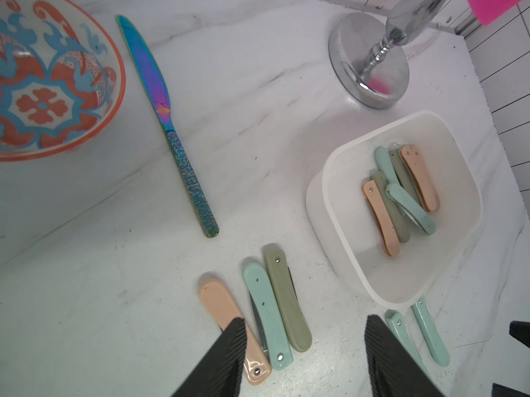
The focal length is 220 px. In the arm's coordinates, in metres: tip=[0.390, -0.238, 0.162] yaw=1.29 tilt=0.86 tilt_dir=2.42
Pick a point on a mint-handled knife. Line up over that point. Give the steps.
Mint-handled knife: pixel (148, 69)
Where the gripper would land: (234, 295)
Error right in the image ~ -0.100 m
Error up in the image ~ 0.198 m
Image right, in the arm's axes = (cos(yaw), sin(yaw)) = (cos(1.29), sin(1.29)) = (0.277, 0.961)
Image up, in the arm's axes = (-sin(yaw), cos(yaw)) = (-0.961, 0.277)
Move = error right * image right + error up * image up = -0.100 * (0.277, 0.961) + 0.198 * (-0.961, 0.277) = (-0.218, -0.041) m
Target = tip + move = (0.390, -0.238) + (-0.218, -0.041) = (0.172, -0.279) m
Length of the move = sqrt((-0.218)**2 + (-0.041)**2) = 0.222 m
Lined up before moving (within 0.02 m)? 0.222 >= 0.02, so no
